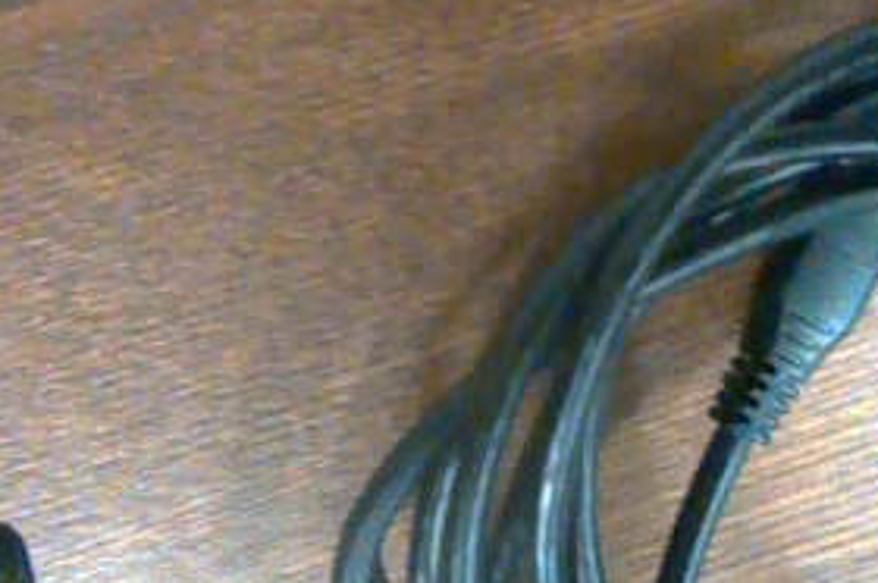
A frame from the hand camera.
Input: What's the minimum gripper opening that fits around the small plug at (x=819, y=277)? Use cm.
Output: 1.4cm
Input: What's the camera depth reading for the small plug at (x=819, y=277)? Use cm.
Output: 14.3cm
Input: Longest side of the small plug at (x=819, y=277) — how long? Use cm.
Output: 3.4cm
